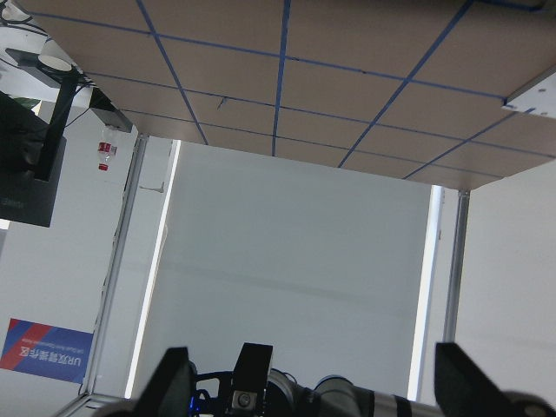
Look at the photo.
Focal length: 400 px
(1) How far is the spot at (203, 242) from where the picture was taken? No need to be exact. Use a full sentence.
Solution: The range from the camera to the spot at (203, 242) is 2.61 meters.
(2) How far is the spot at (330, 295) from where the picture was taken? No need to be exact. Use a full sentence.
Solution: The range from the camera to the spot at (330, 295) is 2.58 meters.
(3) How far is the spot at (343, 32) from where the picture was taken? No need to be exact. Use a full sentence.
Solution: The range from the camera to the spot at (343, 32) is 0.65 meters.
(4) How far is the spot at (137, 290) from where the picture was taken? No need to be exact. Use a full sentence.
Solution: The range from the camera to the spot at (137, 290) is 2.51 meters.
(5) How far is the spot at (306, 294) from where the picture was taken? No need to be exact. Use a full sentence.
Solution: The range from the camera to the spot at (306, 294) is 2.58 meters.
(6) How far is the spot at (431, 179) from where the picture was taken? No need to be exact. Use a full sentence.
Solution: The range from the camera to the spot at (431, 179) is 1.43 meters.
